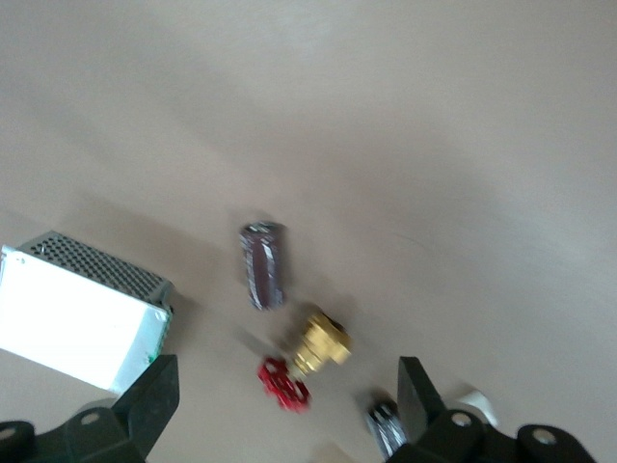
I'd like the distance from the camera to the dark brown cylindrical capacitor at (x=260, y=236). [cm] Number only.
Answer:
26.8
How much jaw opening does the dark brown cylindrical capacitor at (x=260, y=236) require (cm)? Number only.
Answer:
2.7
